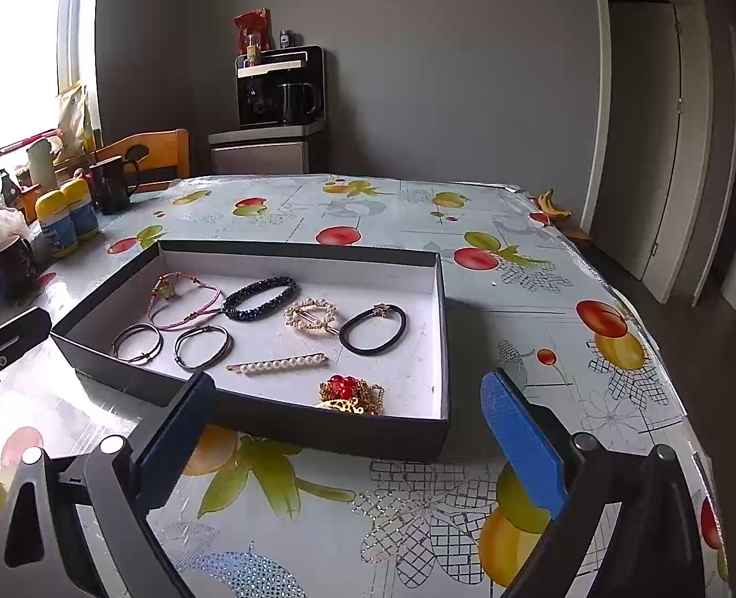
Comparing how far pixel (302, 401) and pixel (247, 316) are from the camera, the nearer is pixel (302, 401).
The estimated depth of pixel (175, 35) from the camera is 977 mm.
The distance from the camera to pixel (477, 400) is 198 mm.
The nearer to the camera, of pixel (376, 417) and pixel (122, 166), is pixel (376, 417).
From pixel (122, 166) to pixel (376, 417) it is 734 mm.
